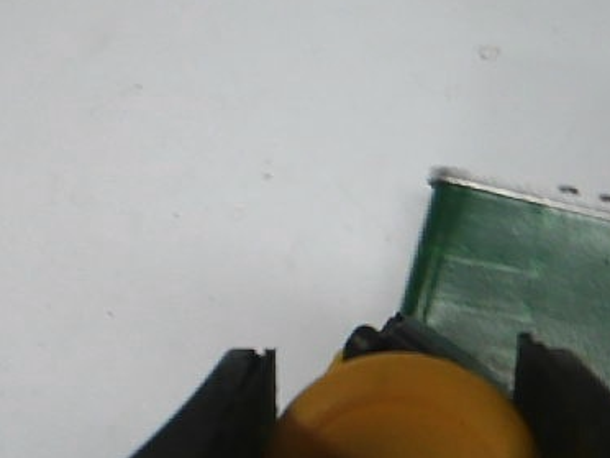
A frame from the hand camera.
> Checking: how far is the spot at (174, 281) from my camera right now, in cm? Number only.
34.1
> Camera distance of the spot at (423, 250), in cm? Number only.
26.1
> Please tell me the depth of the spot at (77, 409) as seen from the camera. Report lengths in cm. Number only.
33.8
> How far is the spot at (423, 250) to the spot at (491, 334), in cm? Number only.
3.5
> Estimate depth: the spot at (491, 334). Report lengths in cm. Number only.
25.0
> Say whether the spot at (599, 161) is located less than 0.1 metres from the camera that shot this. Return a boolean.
false
